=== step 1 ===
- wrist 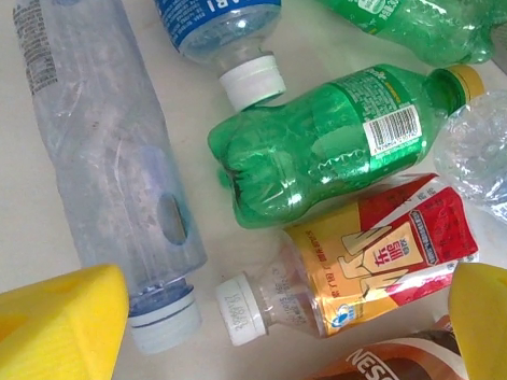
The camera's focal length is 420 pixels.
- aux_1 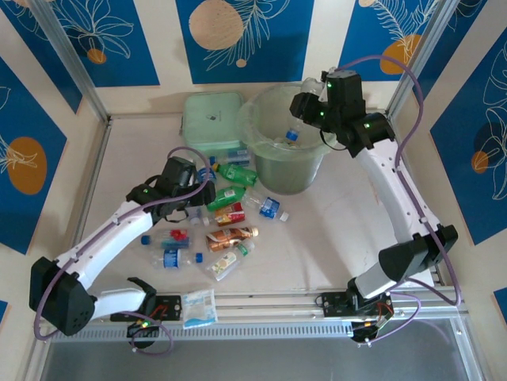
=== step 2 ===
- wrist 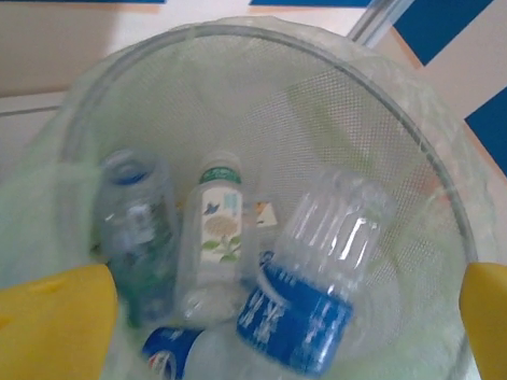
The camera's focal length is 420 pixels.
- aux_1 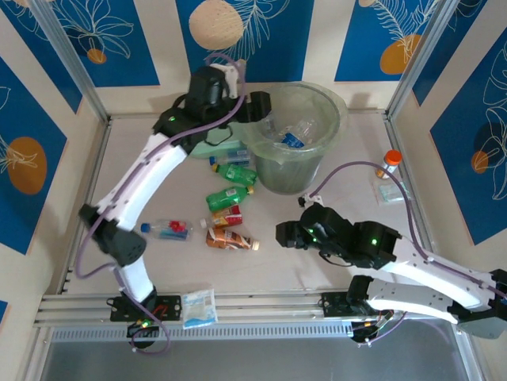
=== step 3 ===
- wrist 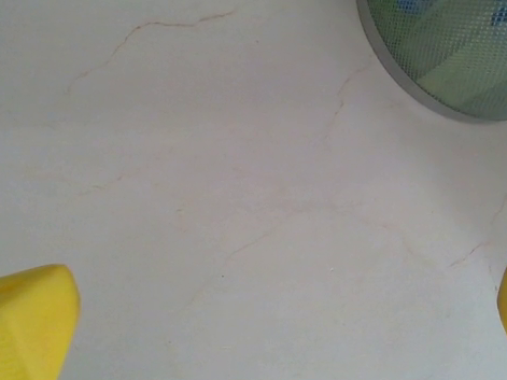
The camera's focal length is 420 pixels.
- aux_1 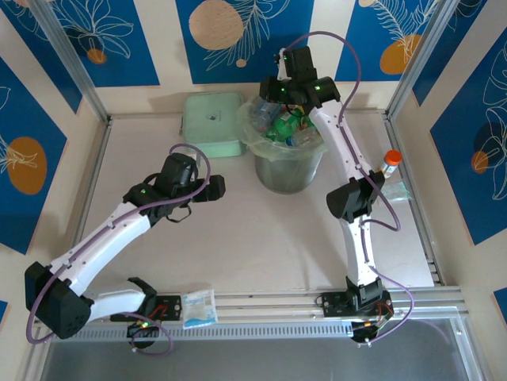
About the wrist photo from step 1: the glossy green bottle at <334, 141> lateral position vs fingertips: Right by 0.9 inches.
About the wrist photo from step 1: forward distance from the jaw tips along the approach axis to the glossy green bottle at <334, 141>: 4.4 inches.
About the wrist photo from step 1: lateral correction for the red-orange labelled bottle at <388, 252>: Right.
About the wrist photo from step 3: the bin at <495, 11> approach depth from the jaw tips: 7.0 inches.
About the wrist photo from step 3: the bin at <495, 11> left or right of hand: Right.
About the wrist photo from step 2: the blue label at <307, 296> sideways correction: Right by 0.5 inches.
